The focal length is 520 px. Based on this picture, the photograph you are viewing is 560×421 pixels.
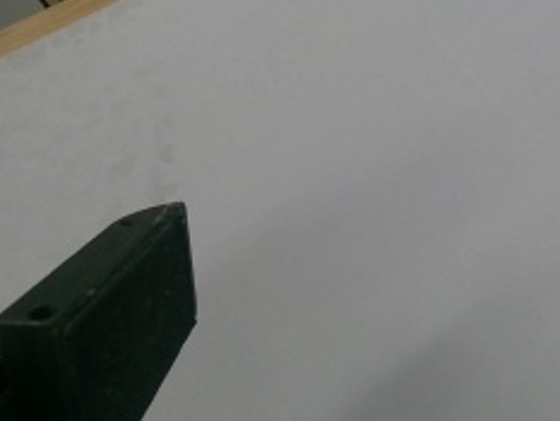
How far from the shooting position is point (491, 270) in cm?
15.6

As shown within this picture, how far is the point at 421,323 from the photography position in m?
0.154

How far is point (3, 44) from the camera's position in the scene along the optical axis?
39.1 cm

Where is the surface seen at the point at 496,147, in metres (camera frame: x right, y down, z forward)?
(0.080, -0.023, 0.183)

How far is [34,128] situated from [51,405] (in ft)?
0.796

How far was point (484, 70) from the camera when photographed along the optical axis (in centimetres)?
20.9

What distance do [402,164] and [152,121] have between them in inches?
4.95

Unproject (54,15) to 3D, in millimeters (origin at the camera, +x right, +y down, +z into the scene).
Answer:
(-160, -141, 401)

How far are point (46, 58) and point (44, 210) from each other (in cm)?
12.4

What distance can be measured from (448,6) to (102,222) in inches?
7.33

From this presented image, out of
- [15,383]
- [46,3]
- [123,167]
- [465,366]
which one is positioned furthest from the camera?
[46,3]

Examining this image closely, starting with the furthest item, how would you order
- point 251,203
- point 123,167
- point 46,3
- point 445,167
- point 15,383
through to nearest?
point 46,3, point 123,167, point 251,203, point 445,167, point 15,383

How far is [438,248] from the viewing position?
167mm

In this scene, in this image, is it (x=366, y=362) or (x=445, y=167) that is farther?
(x=445, y=167)

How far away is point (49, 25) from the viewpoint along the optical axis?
1.296 feet

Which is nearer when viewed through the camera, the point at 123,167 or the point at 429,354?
the point at 429,354

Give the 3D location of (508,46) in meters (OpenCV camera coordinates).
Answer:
(0.099, -0.071, 0.213)

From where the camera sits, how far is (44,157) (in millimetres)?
265

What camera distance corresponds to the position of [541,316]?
0.142 meters

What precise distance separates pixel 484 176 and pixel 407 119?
44 millimetres

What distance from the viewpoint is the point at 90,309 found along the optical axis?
0.235 feet

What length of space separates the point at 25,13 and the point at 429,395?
136.5 cm

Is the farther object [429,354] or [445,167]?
[445,167]
